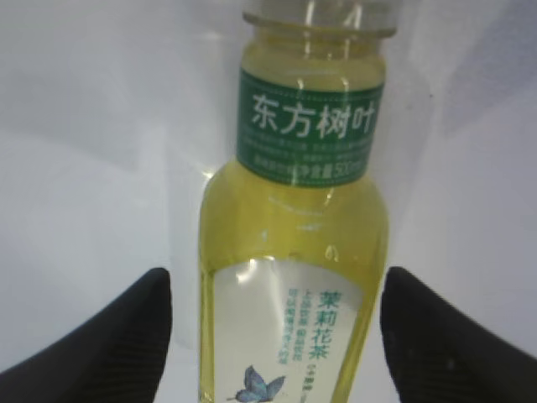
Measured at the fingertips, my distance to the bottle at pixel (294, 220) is 25 millimeters.
